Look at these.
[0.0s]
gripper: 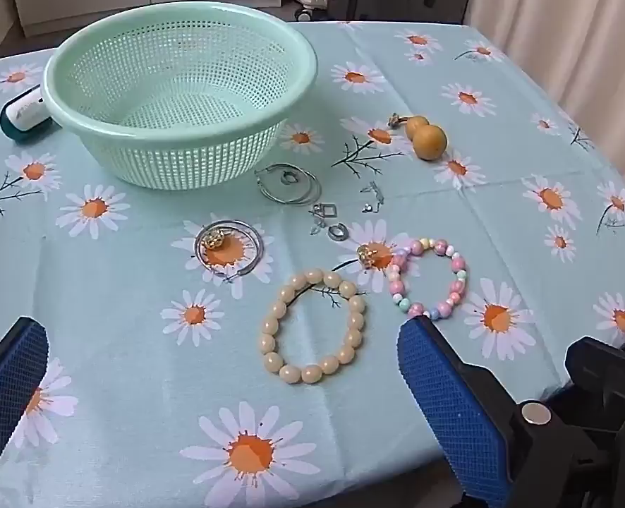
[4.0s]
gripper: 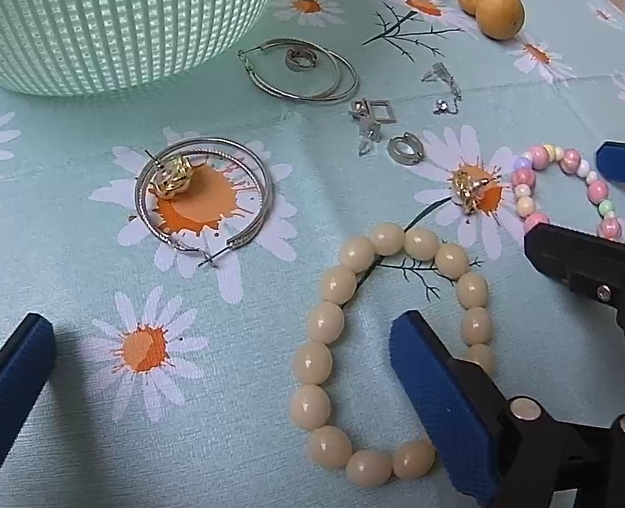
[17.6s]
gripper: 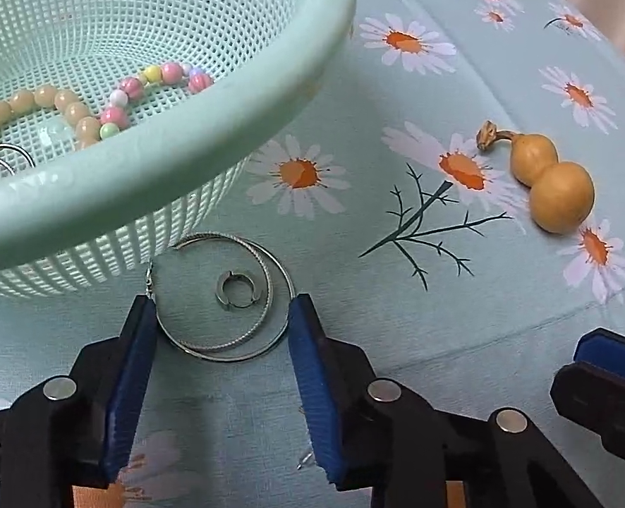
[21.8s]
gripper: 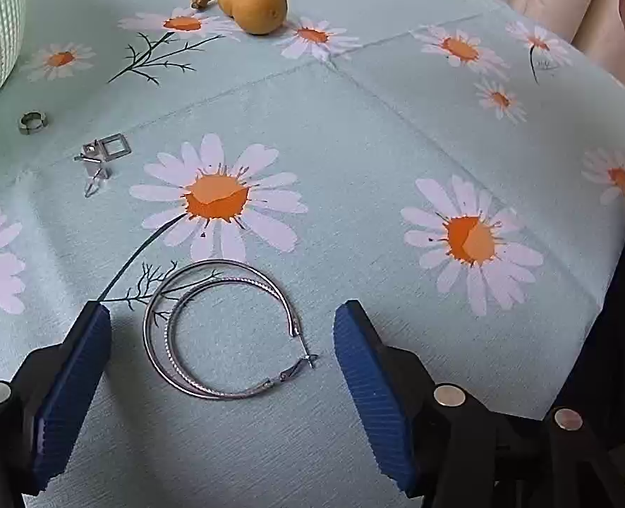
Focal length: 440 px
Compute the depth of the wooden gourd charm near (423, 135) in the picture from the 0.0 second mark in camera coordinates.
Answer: ~35.6 cm.
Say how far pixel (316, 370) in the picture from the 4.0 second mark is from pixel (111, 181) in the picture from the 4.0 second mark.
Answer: ~9.1 cm.
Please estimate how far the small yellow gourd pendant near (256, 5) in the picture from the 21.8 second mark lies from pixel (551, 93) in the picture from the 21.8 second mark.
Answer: ~20.2 cm.
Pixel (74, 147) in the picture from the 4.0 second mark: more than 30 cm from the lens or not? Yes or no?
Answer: No.
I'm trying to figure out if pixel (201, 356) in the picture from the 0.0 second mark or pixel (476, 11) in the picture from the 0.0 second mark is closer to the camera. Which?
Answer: Pixel (201, 356) in the picture from the 0.0 second mark.
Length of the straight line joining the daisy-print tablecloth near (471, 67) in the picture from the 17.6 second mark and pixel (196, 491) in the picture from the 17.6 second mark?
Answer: ~24.9 cm.
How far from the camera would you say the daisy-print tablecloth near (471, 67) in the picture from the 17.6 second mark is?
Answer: ~23.1 cm.
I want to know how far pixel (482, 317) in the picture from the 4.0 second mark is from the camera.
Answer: ~12.7 cm.
